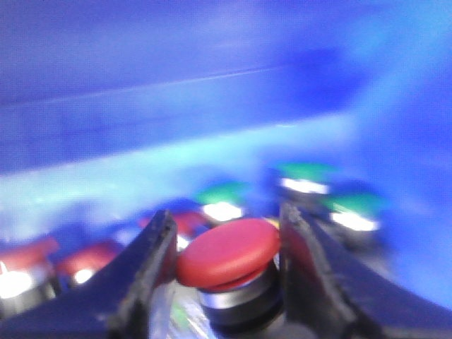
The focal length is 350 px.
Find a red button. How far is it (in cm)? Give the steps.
Pixel: (231, 251)
Endpoints: (177, 274), (278, 232)
Size in pixels = √((278 − 177)² + (274 − 232)²) = 109 px
True size ≈ 3.0 cm
Depth = focal length × true size / size in pixels = 350 × 3.0 / 109 = 9.6 cm
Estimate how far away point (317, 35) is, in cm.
23.9
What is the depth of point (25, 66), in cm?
19.3
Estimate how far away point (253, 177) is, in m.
0.263
